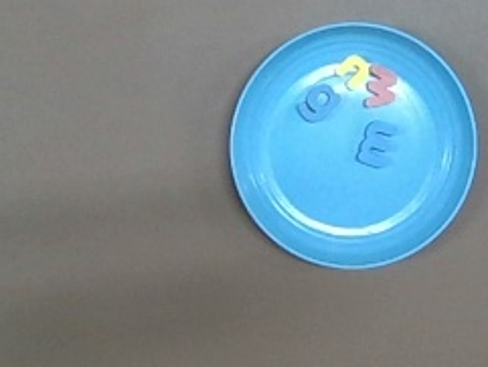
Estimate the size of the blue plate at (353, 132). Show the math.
Physical size ≈ 19.7 cm
Opposite edges: (354, 23), (354, 268)
Apparent size = 268 - 23 = 245 px
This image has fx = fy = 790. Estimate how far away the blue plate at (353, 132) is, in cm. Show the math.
Depth = focal length × physical size / apparent size = 790 × 19.7 / 245 = 63.5 cm
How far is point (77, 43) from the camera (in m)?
0.638
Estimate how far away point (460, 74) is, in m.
0.650
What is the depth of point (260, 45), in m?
0.643
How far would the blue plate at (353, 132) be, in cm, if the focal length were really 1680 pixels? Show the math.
Depth = focal length × physical size / apparent size = 1680 × 19.7 / 245 = 135.1 cm
